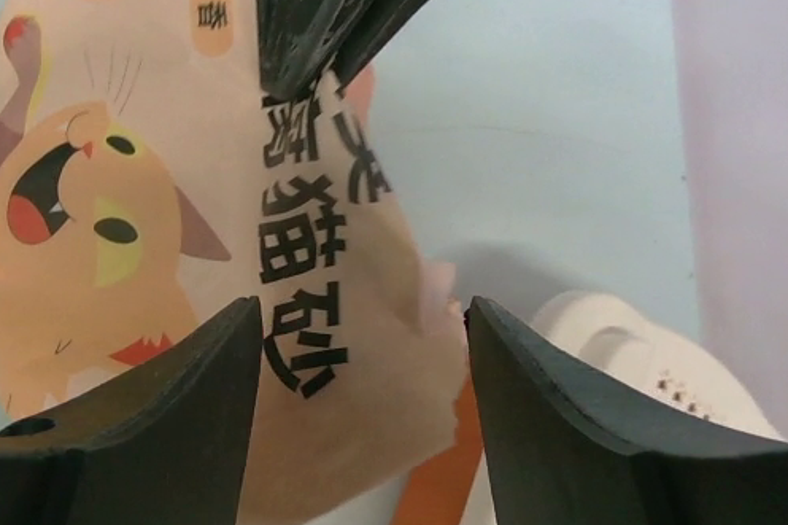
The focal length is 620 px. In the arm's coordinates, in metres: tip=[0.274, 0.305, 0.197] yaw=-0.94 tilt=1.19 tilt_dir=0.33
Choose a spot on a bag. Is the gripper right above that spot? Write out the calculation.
Bag: at (172, 158)
Going straight down, the gripper lands at: (343, 313)
Offset right in the picture ≈ -0.032 m
Offset up in the picture ≈ 0.046 m
Picture right, in the arm's axes = (cos(yaw), sin(yaw)) = (cos(-0.94), sin(-0.94)) = (0.590, -0.808)
Picture up, in the arm's axes = (-sin(yaw), cos(yaw)) = (0.808, 0.590)
Move = offset right * picture right + offset up * picture up = -0.032 * (0.590, -0.808) + 0.046 * (0.808, 0.590) = (0.018, 0.053) m
New position = tip + move = (0.274, 0.305) + (0.018, 0.053) = (0.292, 0.358) m
Distance to move = sqrt(0.018^2 + 0.053^2) = 0.056 m
Lined up (within 0.02 m)? 0.056 >= 0.02, so no
